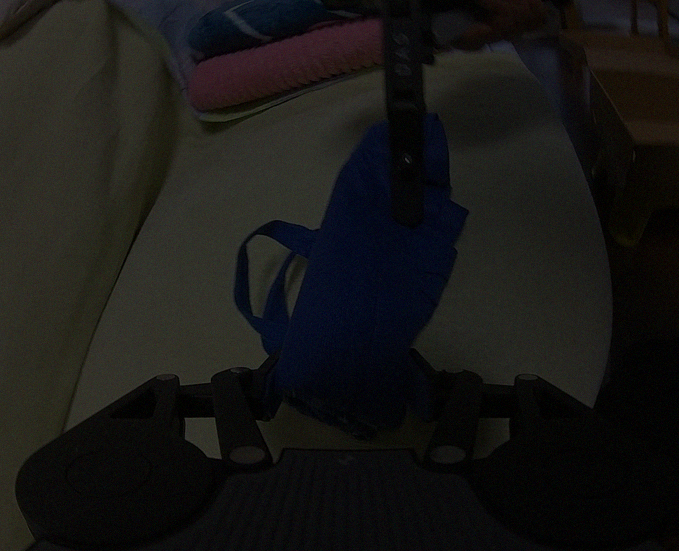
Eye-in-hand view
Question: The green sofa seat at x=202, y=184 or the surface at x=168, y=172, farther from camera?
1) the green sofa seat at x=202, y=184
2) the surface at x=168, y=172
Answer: 2)

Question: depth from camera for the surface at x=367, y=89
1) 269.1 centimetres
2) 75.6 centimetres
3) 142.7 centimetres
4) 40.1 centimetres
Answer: 4)

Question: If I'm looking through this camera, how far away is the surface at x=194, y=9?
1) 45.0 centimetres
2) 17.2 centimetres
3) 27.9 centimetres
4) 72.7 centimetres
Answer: 1)

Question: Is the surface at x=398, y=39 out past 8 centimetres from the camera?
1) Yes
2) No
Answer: 1)

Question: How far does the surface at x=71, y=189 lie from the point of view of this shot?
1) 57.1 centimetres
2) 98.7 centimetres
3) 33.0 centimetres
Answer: 3)

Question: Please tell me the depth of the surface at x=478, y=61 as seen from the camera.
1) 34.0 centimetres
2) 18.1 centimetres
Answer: 1)

